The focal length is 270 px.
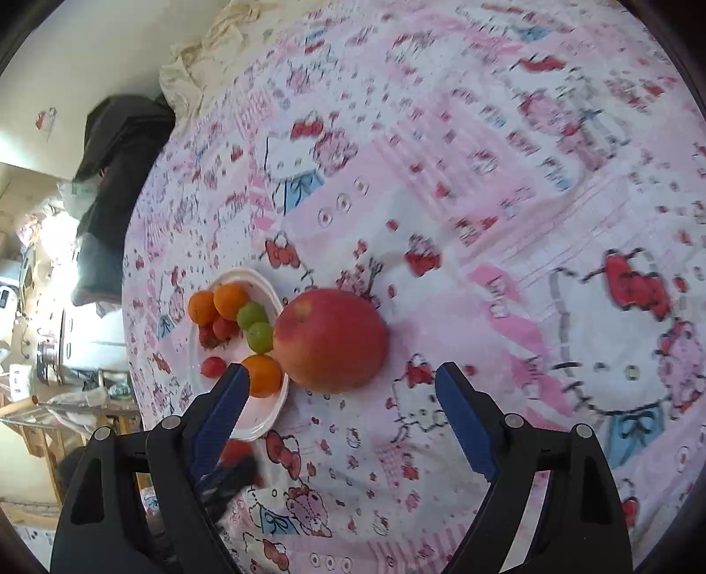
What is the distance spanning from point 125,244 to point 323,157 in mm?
539

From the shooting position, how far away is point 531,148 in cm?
13.6

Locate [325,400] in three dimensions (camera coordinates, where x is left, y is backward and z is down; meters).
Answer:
(0.014, -0.222, 0.092)

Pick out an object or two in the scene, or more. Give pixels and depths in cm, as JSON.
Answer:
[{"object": "patterned cloth", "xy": [486, 177], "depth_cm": 15.8}, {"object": "apple", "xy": [330, 340], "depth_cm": 16.6}]

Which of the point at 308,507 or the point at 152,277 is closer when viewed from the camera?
the point at 308,507

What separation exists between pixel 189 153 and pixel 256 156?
0.368 meters

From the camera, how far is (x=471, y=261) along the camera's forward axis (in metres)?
0.163

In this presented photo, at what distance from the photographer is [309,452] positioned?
218 mm

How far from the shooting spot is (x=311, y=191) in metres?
0.252

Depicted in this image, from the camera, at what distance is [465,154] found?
6.59 inches

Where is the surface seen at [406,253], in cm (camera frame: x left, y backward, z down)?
(-4.7, -19.5, -2.9)

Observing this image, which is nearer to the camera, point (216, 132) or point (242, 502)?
point (242, 502)

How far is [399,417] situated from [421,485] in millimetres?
56

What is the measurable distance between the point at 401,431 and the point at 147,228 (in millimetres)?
623

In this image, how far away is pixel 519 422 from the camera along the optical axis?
0.066 m

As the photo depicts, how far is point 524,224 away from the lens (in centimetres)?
14.0

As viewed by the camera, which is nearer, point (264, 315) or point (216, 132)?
point (264, 315)

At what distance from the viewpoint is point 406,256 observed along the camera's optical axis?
195mm
